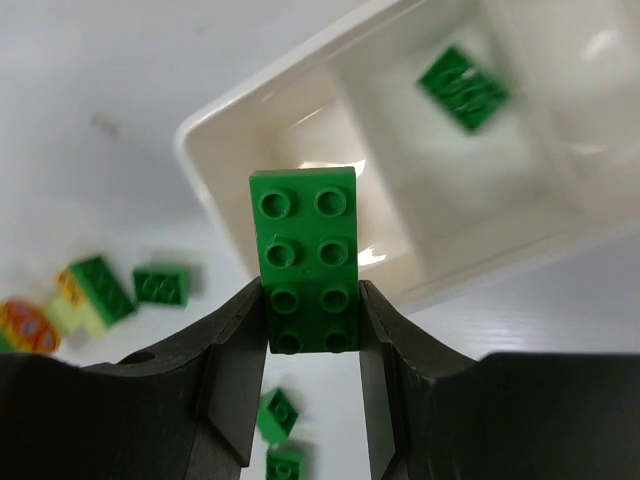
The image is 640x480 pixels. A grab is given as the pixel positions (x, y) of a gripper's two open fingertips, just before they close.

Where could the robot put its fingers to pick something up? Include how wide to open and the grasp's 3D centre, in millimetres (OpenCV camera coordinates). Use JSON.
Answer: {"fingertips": [[429, 126], [491, 59]], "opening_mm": 55, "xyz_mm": [85, -93, 253]}

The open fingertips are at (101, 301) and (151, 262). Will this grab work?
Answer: No

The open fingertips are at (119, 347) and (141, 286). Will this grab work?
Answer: No

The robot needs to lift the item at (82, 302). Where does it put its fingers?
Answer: [[70, 259], [133, 330]]

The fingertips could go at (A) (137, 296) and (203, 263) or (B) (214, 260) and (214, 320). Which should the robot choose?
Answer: A

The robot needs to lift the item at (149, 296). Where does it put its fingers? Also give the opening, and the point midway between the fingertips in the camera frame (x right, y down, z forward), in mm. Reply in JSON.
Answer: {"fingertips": [[166, 251], [172, 312]], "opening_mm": 55, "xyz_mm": [-137, 39, 336]}

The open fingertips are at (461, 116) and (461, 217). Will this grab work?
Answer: No

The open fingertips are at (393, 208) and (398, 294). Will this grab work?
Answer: No

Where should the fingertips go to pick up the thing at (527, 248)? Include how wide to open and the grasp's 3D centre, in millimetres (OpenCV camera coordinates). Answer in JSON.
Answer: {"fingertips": [[480, 216], [518, 288]], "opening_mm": 46, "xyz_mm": [94, 9, 216]}

